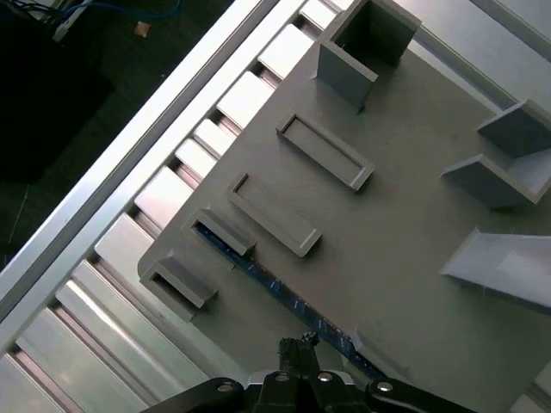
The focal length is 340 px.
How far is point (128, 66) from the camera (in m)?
1.097
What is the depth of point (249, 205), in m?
0.191
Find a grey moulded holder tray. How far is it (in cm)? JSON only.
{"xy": [320, 144], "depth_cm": 19.1}
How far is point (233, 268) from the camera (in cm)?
20.2
